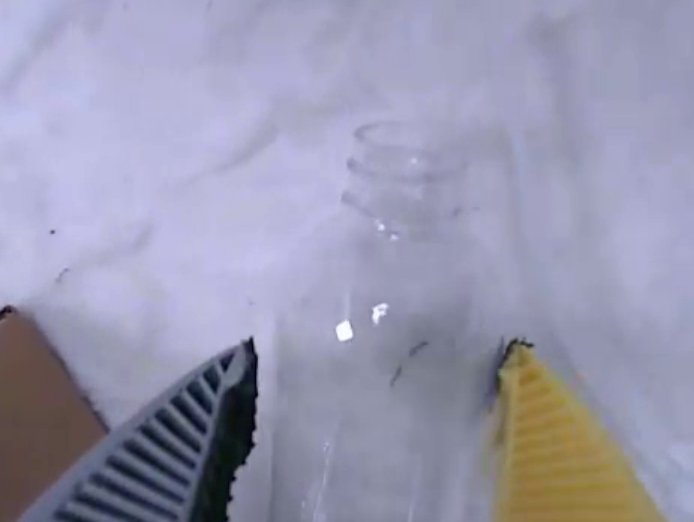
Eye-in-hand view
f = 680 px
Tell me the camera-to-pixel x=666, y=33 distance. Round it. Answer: Depth: 12 centimeters.
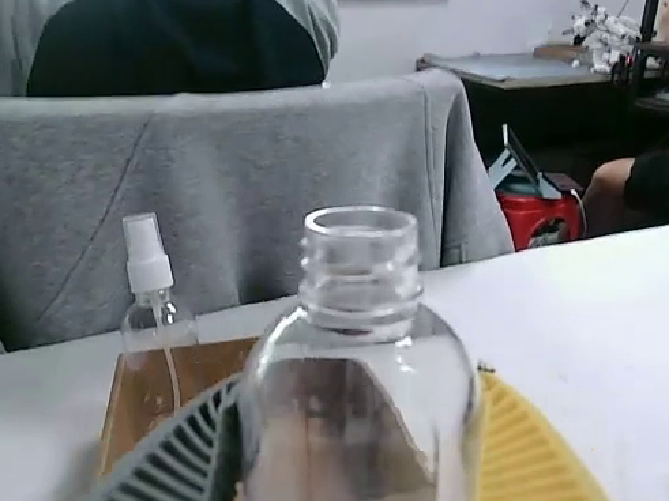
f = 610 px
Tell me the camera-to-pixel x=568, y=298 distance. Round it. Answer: Depth: 53 centimeters.
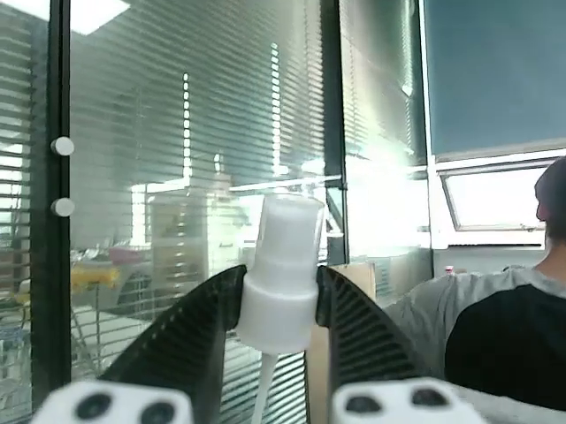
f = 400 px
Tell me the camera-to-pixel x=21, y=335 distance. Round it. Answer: Depth: 61 centimeters.
